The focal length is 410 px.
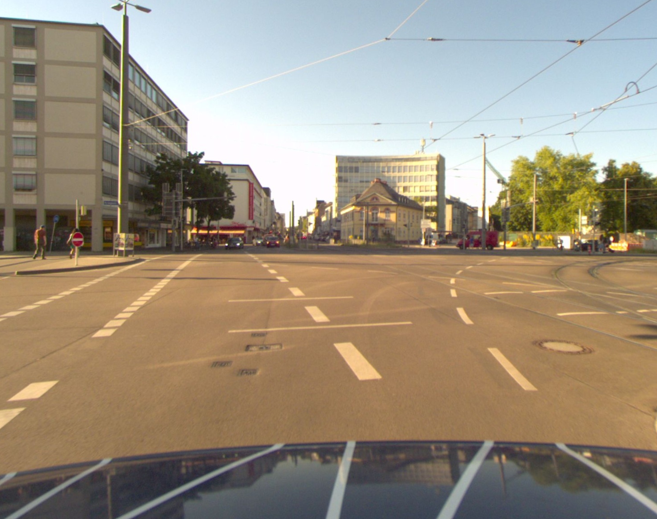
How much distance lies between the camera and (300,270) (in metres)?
17.9

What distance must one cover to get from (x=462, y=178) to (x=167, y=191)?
29594 millimetres

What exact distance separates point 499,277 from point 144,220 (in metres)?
36.4

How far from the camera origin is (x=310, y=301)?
10.1 m

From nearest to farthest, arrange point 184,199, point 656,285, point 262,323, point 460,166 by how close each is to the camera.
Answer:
point 262,323 < point 656,285 < point 460,166 < point 184,199

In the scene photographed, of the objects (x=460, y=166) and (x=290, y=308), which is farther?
(x=460, y=166)

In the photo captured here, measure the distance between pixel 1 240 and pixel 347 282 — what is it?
36.1 metres

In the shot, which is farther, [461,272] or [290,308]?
[461,272]

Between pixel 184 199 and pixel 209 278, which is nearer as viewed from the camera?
pixel 209 278

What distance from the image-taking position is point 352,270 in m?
18.1

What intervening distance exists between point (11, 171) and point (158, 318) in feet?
120

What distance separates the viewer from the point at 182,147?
60565mm

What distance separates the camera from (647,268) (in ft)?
65.5

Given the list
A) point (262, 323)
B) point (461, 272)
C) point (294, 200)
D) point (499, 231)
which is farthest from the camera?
point (294, 200)

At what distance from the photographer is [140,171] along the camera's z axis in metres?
44.5

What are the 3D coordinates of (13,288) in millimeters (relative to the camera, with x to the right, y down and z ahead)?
(-9245, 818, 12703)

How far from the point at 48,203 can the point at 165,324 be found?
35426mm

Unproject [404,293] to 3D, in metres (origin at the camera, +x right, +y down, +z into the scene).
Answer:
(2.15, 0.93, 11.11)

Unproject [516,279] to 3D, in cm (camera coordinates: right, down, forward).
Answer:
(708, 74, 1478)

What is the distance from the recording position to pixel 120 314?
346 inches

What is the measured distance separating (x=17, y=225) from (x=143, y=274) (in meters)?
29.6

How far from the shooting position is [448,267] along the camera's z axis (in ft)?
65.7

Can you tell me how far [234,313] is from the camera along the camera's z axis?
28.8 feet
